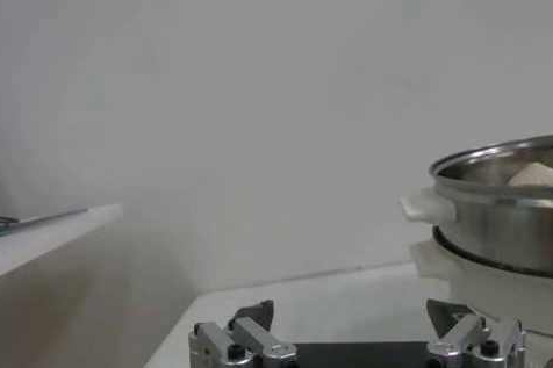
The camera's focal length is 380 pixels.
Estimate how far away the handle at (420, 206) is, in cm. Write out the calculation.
Physical size ≈ 5.2 cm
Edges: (402, 206), (454, 206)
Size in the image = 454 - 402 = 52 px
Distance from the camera = focal length · physical size / size in the image = 380 · 5.2 / 52 = 38.0 cm
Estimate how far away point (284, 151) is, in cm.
68.0
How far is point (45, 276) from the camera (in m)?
0.76
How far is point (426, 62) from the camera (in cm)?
63.5
